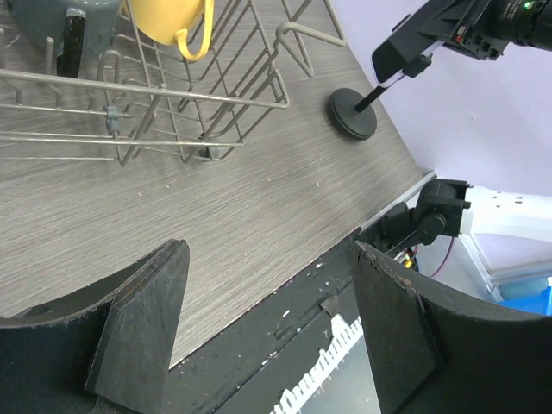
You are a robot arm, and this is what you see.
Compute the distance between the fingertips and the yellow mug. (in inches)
approx 13.6 inches

